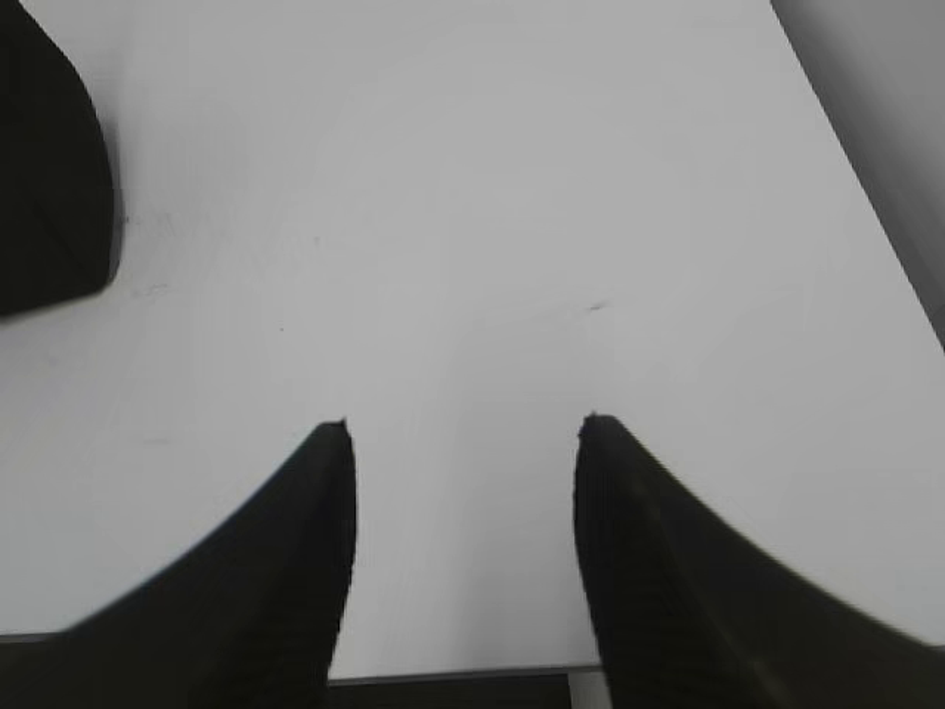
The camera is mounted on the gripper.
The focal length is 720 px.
Operator: How far is the bag at (52,177) displaced sideways from the gripper fingers? Round it.
Robot: For the fingers to line up with the bag at (52,177), the hand should shift 0.20 m to the left.
Operator: In this picture, how far from the camera is the bag at (52,177)? Round it.
Robot: The camera depth at the bag at (52,177) is 0.37 m.
